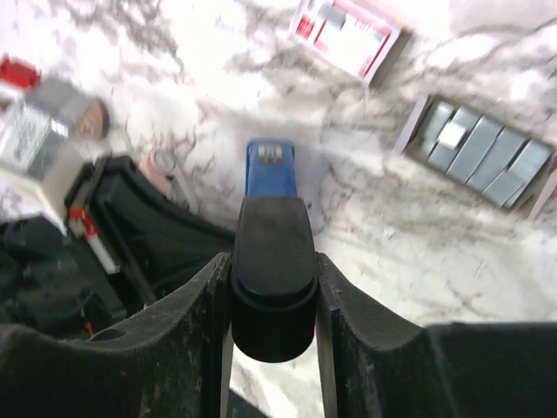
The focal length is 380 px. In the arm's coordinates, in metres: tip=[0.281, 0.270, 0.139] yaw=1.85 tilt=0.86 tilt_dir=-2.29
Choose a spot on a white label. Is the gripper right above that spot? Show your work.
White label: at (28, 126)
Where the gripper would land: (379, 209)
Gap right in the image ≈ -0.112 m
Gap up in the image ≈ 0.054 m
Image right, in the arm's axes = (cos(yaw), sin(yaw)) = (cos(1.85), sin(1.85)) = (-0.276, 0.961)
Image up, in the arm's axes = (-sin(yaw), cos(yaw)) = (-0.961, -0.276)
Move = gap right × image right + gap up × image up = -0.112 × (-0.276, 0.961) + 0.054 × (-0.961, -0.276) = (-0.021, -0.123) m
New position = tip + move = (0.281, 0.270) + (-0.021, -0.123) = (0.260, 0.147) m
Distance to move = √((-0.021)² + (-0.123)²) = 0.125 m
Lined up (within 0.02 m)? 0.125 ≥ 0.02, so no
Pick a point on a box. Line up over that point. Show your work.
Box: at (520, 171)
Where the gripper would land: (379, 209)
Gap right in the image ≈ 0.079 m
Gap up in the image ≈ 0.027 m
Image right, in the arm's axes = (cos(yaw), sin(yaw)) = (cos(1.85), sin(1.85)) = (-0.276, 0.961)
Image up, in the arm's axes = (-sin(yaw), cos(yaw)) = (-0.961, -0.276)
Move = gap right × image right + gap up × image up = 0.079 × (-0.276, 0.961) + 0.027 × (-0.961, -0.276) = (-0.048, 0.068) m
New position = tip + move = (0.281, 0.270) + (-0.048, 0.068) = (0.233, 0.338) m
Distance to move = √((-0.048)² + 0.068²) = 0.083 m
Lined up already (within 0.02 m)? 0.083 ≥ 0.02, so no
